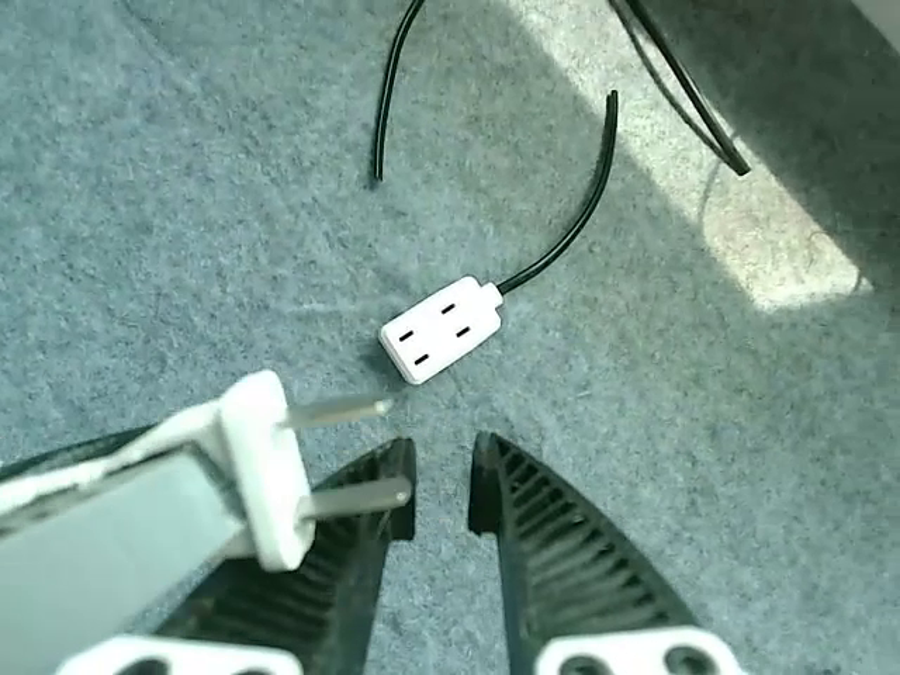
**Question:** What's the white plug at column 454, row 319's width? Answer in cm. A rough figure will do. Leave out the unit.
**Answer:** 3

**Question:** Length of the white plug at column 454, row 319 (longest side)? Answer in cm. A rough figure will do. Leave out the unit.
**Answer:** 6

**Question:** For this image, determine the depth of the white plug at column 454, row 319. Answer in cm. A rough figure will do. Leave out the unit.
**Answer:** 28

